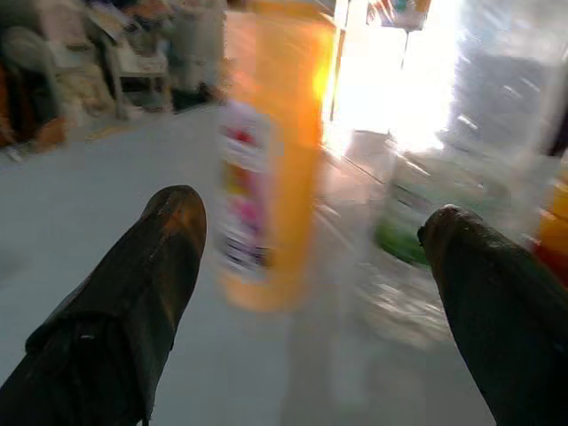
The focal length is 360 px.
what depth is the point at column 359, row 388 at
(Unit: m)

0.159 metres

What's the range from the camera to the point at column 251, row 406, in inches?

5.7 inches

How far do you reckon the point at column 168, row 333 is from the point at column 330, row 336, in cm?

12.8 centimetres

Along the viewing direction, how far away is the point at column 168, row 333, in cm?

7.3 centimetres

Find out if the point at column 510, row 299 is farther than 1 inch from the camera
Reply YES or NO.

YES

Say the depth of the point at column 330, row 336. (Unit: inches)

7.3 inches

